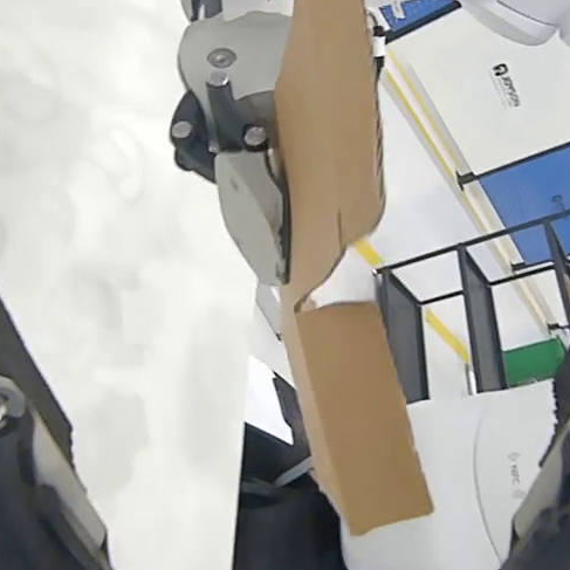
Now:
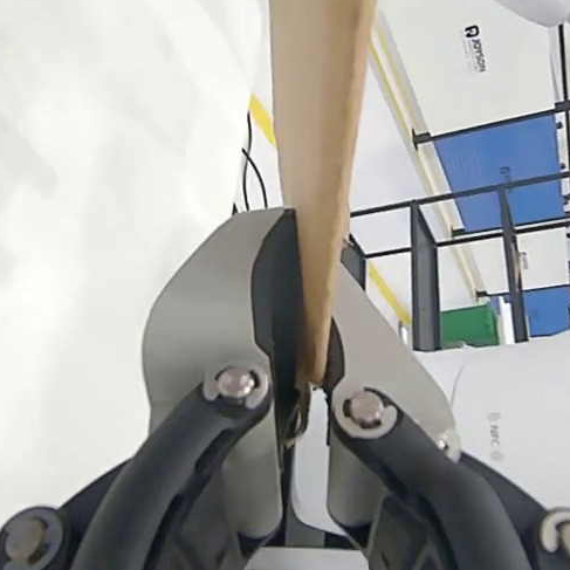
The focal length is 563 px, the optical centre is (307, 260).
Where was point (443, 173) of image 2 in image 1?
[493, 210]
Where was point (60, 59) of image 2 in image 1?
[87, 187]
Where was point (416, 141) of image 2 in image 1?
[461, 182]
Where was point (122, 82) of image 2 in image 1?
[142, 194]
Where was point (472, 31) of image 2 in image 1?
[500, 69]
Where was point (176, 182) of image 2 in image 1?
[198, 269]
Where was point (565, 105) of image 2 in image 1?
out of view
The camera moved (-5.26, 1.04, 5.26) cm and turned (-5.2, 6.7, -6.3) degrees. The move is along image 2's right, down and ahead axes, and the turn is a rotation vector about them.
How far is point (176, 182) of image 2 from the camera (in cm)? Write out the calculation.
Match in image 1: (198, 269)
Lens distortion: small
Without the rotation = (198, 269) rotated by (5.2, -6.7, 6.3) degrees = (130, 201)
Parallax in x = 130 - 176 = -46 px
Pixels from centre = 130 - 307 = -177 px
Depth = (focal length * move right - pixels from centre * move ahead) / parallax = (563 * (-5.26) - (-177) * 5.26) / (-46) = (-2961.38 - (-931.02)) / (-46) = -2030.36 / (-46) = 44.1 cm
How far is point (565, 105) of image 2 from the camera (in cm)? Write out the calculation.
Match in image 1: out of view, so can't triangulate
Depth: about 363.0 cm
